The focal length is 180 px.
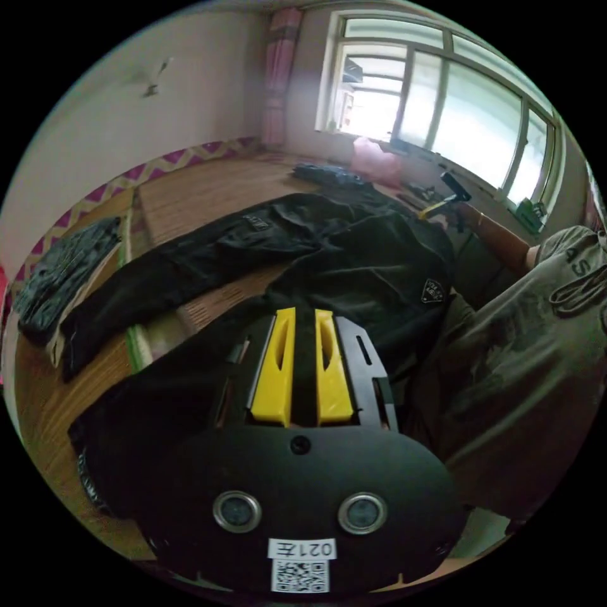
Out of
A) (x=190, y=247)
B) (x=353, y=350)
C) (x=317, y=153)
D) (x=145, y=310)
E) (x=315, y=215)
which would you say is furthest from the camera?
(x=317, y=153)

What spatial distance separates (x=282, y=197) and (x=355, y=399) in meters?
0.611

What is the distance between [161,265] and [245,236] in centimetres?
19.6

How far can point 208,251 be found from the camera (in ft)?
1.103

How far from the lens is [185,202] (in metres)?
0.532

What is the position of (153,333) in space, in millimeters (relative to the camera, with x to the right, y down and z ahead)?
(-251, 41, 233)

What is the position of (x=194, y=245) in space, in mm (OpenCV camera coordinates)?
(-251, -145, 346)

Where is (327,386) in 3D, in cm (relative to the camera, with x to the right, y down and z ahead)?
(0.9, 3.2, 7.1)

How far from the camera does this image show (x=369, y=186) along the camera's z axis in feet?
2.285

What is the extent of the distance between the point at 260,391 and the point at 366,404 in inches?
1.69

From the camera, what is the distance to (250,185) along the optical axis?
64.3cm

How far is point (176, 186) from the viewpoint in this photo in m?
0.704

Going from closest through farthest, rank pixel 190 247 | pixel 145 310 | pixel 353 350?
pixel 353 350 → pixel 145 310 → pixel 190 247

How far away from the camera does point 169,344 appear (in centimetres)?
22.7

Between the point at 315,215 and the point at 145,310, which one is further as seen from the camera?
the point at 315,215

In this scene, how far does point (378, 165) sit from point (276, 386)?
4.380ft

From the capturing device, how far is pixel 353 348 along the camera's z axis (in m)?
0.089

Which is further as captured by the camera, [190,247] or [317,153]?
[317,153]

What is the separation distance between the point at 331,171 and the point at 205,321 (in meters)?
0.814

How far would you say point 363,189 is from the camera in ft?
2.160

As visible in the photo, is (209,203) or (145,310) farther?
(209,203)

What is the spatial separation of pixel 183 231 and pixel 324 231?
1.236ft

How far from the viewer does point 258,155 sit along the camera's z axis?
1.295m
